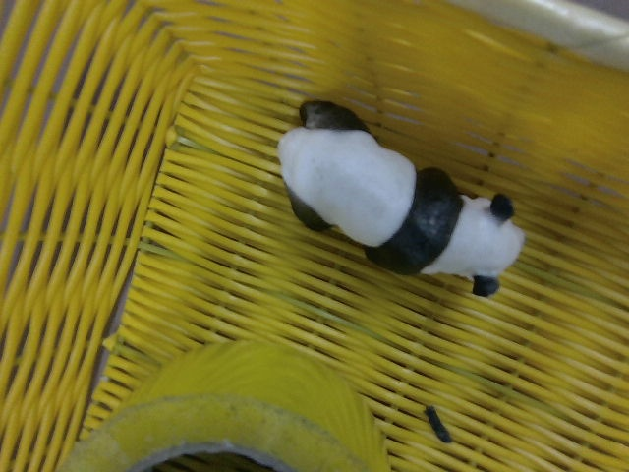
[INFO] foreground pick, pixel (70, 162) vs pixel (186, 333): Pixel (70, 162)
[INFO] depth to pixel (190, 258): 0.175 m
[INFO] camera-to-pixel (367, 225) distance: 0.130 m
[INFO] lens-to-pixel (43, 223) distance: 0.147 m
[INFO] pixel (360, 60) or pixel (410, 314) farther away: Pixel (410, 314)
